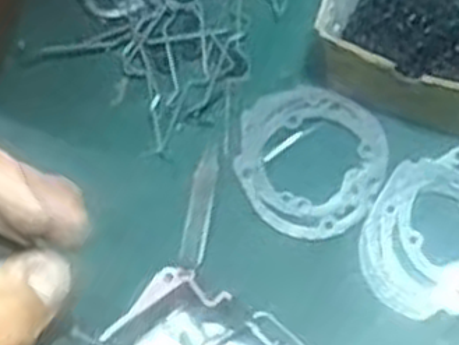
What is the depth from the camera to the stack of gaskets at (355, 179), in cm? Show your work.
Opposite edges: (232, 162), (388, 162)
True size across the line of sight ~ 11.6 cm
Apparent size = 388 - 232 = 156 px
Focal length ~ 1000 px
Distance from the camera = focal length * true size / apparent size = 1000 * 11.6 / 156 = 74.4 cm
